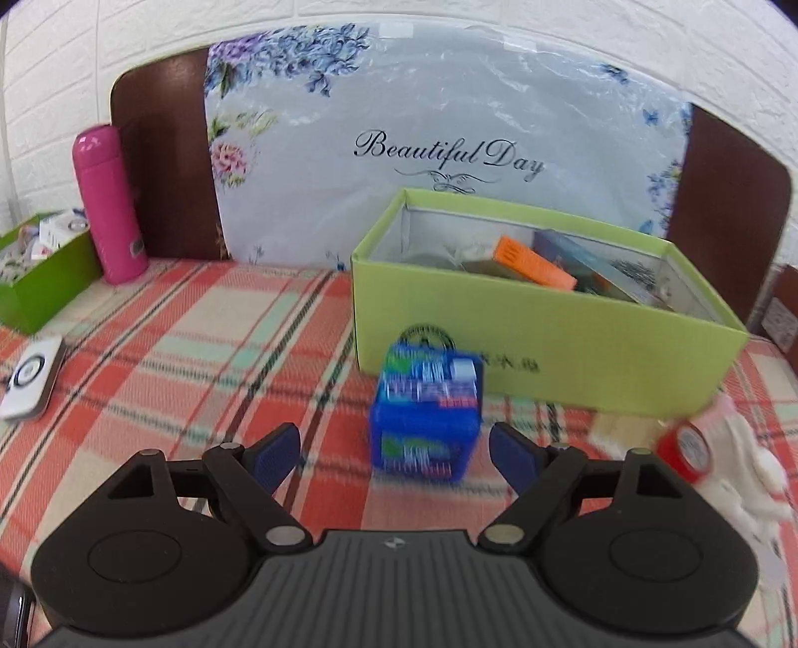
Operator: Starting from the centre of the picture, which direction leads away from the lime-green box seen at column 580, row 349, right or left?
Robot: Left
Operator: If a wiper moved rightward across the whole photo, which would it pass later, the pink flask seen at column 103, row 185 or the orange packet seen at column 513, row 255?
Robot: The orange packet
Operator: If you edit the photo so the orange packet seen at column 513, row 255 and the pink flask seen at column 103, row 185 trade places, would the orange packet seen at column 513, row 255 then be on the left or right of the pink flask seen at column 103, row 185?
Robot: Left
